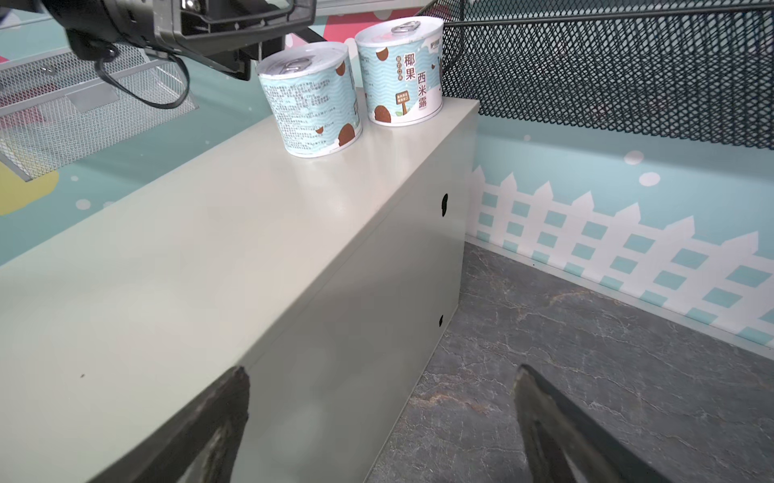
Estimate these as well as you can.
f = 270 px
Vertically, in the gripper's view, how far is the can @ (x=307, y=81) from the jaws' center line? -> Up: 90 millimetres
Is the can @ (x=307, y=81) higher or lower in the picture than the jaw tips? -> Higher
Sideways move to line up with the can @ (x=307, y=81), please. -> Left: 49 millimetres
